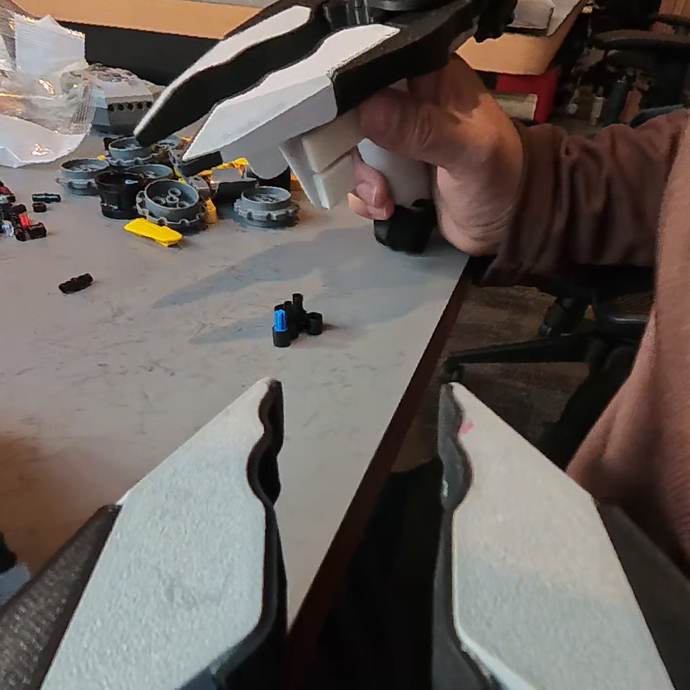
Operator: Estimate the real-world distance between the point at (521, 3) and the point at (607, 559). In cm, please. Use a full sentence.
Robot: The 3D distance between the point at (521, 3) and the point at (607, 559) comes to 73.0 cm.
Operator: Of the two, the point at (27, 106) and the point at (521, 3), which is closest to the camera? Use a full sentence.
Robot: Out of the point at (27, 106) and the point at (521, 3), closest to the camera is the point at (27, 106).
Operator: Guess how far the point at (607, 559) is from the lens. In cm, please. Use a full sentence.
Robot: The estimated depth of the point at (607, 559) from the camera is 7.8 cm.
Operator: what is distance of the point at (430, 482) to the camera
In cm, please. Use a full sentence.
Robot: The point at (430, 482) lies at roughly 26.1 cm from the camera.
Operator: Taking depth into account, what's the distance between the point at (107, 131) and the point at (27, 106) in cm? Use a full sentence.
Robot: As the crow flies, the point at (107, 131) to the point at (27, 106) is 6.3 cm.
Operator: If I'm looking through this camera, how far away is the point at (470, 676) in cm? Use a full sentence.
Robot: The distance from the camera to the point at (470, 676) comes out to 6.3 cm.
